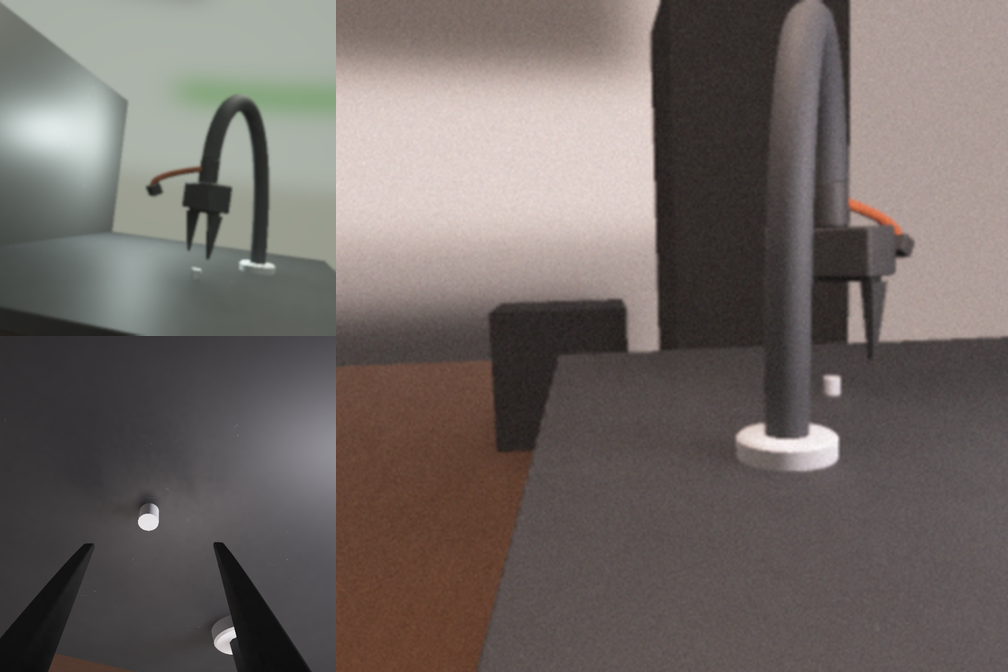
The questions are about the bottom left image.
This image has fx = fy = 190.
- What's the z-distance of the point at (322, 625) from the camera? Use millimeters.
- 315 millimeters
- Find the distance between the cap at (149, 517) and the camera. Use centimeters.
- 17.2 centimeters
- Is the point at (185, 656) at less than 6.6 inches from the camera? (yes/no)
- no
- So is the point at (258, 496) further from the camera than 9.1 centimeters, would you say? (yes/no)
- yes
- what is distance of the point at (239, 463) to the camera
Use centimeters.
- 17.1 centimeters
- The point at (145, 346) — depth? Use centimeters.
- 12.8 centimeters
